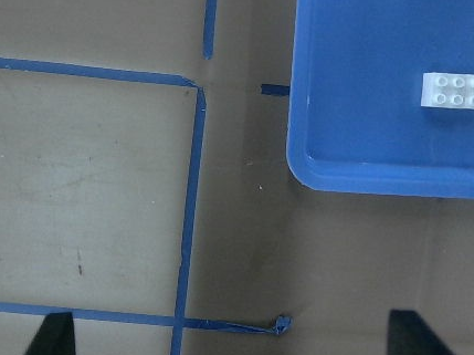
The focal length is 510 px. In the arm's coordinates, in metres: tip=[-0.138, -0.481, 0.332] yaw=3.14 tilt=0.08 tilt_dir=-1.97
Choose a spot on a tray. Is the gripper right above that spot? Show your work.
Tray: at (412, 180)
Going straight down, the gripper lands at: (199, 176)
Gap right in the picture ≈ 0.199 m
Gap up in the picture ≈ -0.005 m
Picture right, in the arm's axes = (cos(yaw), sin(yaw)) = (cos(3.14), sin(3.14)) = (-1.000, 0.002)
Picture up, in the arm's axes = (-sin(yaw), cos(yaw)) = (-0.002, -1.000)
Move = gap right × picture right + gap up × picture up = 0.199 × (-1.000, 0.002) + (-0.005) × (-0.002, -1.000) = (-0.199, 0.005) m
Goal = tip + move = (-0.138, -0.481) + (-0.199, 0.005) = (-0.337, -0.476) m
Distance to move = √((-0.199)² + 0.005²) = 0.199 m
Lined up (within 0.02 m)? 0.199 ≥ 0.02, so no
